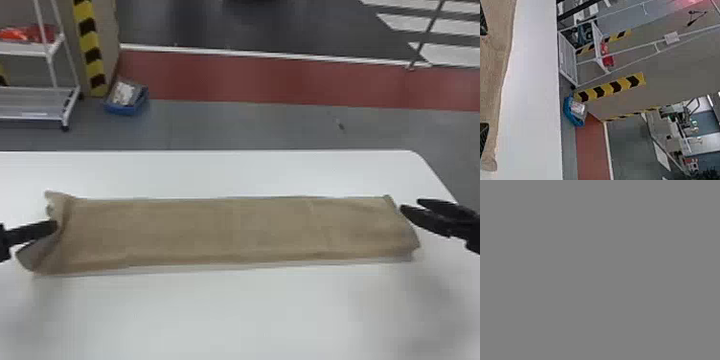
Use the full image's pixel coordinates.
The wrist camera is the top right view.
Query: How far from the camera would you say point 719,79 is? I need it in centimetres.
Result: 239.9 centimetres
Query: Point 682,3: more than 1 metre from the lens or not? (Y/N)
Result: Y
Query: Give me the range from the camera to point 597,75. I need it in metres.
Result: 2.453 metres
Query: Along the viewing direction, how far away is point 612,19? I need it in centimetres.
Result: 273.8 centimetres
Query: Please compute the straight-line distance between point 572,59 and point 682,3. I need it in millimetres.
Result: 1332 millimetres
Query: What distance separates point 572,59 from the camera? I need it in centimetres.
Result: 257.1 centimetres
